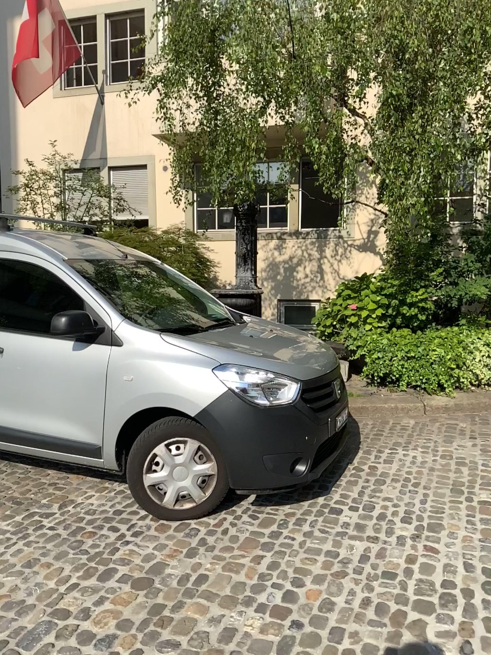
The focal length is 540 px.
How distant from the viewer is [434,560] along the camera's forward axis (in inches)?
106

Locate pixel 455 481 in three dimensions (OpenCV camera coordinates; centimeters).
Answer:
(140, 104, 363)

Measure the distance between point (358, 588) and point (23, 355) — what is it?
2.39 meters

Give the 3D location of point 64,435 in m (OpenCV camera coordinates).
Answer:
(-1.15, 0.69, 3.43)

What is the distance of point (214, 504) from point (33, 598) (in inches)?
43.4

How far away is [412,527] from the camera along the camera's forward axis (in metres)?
3.02

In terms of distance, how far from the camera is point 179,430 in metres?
3.09

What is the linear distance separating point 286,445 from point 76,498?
4.62ft

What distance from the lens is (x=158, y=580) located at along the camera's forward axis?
2.55 m

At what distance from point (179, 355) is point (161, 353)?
0.12 meters

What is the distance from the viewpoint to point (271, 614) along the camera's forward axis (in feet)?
7.54

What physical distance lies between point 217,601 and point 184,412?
1013 mm

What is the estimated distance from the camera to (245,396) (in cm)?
293

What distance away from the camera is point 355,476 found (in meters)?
3.69

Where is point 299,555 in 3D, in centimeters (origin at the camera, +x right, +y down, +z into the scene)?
(27, 116, 275)

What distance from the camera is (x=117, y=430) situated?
3174 mm

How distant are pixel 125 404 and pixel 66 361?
0.50m

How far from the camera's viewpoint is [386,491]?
137 inches
